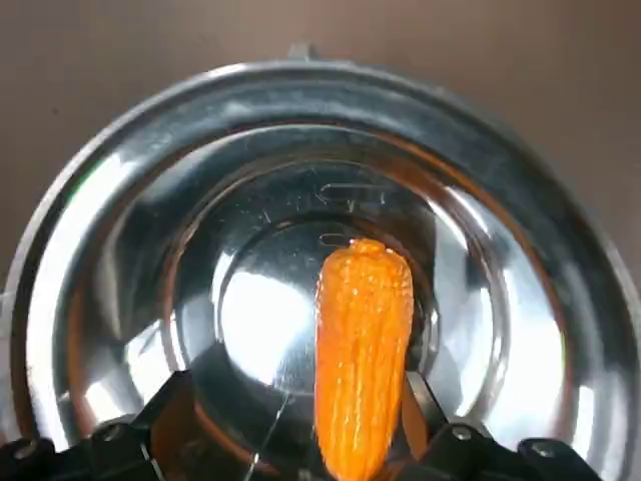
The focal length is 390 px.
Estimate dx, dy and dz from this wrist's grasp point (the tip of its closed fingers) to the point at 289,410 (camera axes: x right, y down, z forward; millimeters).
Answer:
(-11, 46, 76)

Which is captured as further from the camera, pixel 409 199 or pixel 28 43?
pixel 28 43

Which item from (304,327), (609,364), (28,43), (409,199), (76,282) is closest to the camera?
(609,364)

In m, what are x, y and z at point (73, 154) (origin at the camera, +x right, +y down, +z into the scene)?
(-0.190, -0.067, 0.295)

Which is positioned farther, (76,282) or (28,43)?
(28,43)

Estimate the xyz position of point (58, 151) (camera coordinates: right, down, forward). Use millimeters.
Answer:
(-203, -70, 297)

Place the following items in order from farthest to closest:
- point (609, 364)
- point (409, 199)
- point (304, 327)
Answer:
1. point (304, 327)
2. point (409, 199)
3. point (609, 364)

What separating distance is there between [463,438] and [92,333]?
0.168 m

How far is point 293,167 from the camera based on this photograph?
0.680ft

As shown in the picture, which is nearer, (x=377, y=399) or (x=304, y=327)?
(x=377, y=399)

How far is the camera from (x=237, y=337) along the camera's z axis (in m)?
0.236

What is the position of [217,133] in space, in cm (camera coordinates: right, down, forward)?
(-4.3, -4.5, 16.0)

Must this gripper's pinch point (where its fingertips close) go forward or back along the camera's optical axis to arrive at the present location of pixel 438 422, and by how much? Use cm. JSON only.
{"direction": "back", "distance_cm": 4.9}

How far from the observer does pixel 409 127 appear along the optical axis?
0.488 feet

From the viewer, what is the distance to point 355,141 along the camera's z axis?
0.588ft

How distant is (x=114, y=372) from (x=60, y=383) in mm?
28

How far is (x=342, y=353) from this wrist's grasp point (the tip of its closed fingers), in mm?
19

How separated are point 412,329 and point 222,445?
0.404 ft

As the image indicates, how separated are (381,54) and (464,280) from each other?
16.0 cm

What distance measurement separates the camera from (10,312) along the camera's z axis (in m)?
0.153

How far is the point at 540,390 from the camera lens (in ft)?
0.551

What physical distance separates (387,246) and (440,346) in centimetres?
6.3

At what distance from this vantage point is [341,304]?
15.6 centimetres

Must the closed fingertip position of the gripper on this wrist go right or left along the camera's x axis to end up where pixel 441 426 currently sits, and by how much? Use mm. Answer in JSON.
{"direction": "right", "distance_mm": 41}

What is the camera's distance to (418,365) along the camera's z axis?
218 mm

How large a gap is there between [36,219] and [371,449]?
0.540 ft

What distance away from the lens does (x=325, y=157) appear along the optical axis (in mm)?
201
